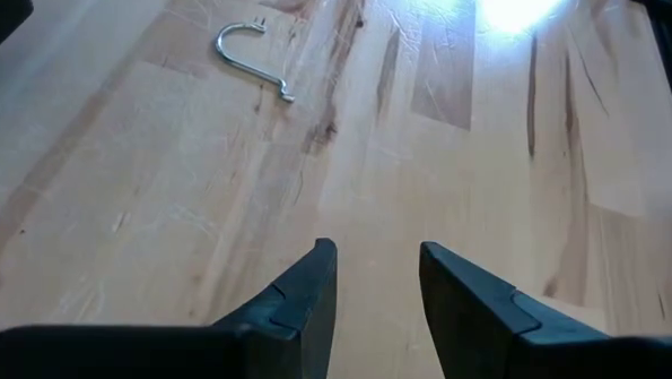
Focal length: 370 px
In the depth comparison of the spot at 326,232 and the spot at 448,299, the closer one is the spot at 448,299.
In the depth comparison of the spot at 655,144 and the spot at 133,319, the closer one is the spot at 133,319.
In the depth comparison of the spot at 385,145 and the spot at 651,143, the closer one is the spot at 385,145.
